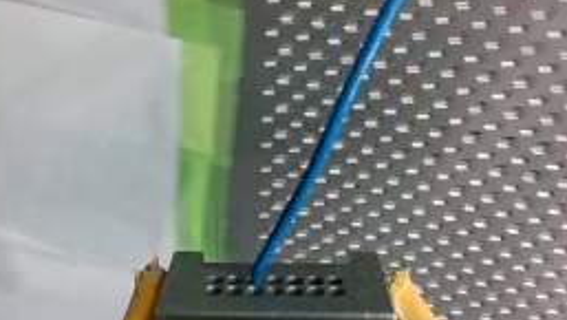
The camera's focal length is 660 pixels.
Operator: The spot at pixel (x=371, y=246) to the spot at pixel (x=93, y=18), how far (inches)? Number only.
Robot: 9.8
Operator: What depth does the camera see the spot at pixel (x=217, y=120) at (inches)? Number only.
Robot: 18.2
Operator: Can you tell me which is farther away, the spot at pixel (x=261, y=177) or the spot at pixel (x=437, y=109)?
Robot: spot at pixel (x=261, y=177)
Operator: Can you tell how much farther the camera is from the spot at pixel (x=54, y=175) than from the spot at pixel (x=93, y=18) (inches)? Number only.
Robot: 4.1
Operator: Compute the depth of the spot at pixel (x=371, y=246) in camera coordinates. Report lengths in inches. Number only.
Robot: 18.8
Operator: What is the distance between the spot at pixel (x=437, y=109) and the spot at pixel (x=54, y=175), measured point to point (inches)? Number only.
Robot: 12.8
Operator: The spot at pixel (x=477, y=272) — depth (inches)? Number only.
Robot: 18.2
